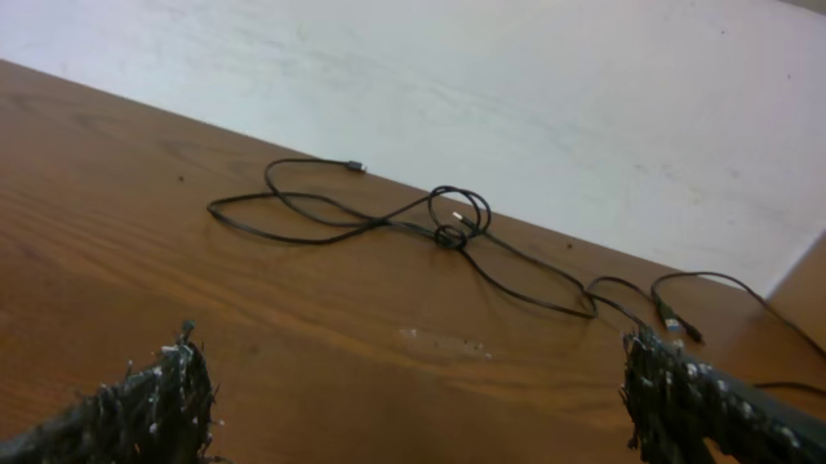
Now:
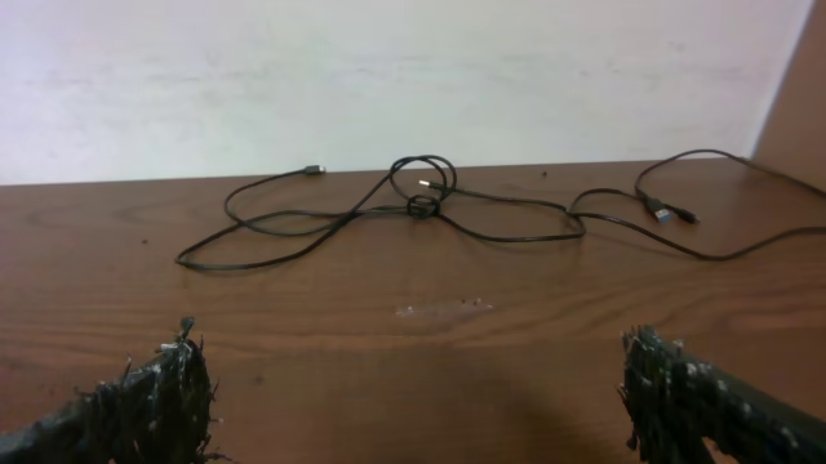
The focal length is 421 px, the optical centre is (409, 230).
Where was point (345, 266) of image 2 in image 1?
[362, 268]
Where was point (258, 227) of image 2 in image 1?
[291, 202]
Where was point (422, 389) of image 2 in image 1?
[406, 414]
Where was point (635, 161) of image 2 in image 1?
[658, 264]
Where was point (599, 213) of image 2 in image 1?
[615, 302]
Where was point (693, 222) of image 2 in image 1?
[699, 342]
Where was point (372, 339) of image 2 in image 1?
[371, 348]
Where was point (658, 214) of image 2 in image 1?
[668, 322]
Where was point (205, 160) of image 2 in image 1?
[259, 122]
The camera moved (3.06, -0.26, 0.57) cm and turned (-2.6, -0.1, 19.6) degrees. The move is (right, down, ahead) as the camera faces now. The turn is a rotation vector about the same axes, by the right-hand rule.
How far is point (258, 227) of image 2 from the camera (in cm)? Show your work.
Match in image 1: (291, 202)
Lens distortion: small
Without the rotation = (291, 202) rotated by (2.6, 0.1, -19.6) degrees = (286, 224)
Disparity in x = 286 - 258 = 28 px
Pixels from centre = 286 - 409 = -123 px
Depth = (focal length × move right - pixels from centre × move ahead) / disparity = (421 × 3.06 - (-123) × 0.57) / 28 = (1288.26 - (-70.11)) / 28 = 1358.37 / 28 = 48.5 cm
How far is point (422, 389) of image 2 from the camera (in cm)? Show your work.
Match in image 1: (406, 414)
Lens distortion: small
Without the rotation = (406, 414) rotated by (2.6, 0.1, -19.6) degrees = (464, 383)
Disparity in x = 464 - 422 = 42 px
Pixels from centre = 464 - 409 = 55 px
Depth = (focal length × move right - pixels from centre × move ahead) / disparity = (421 × 3.06 - 55 × 0.57) / 42 = (1288.26 - 31.35) / 42 = 1256.91 / 42 = 29.9 cm
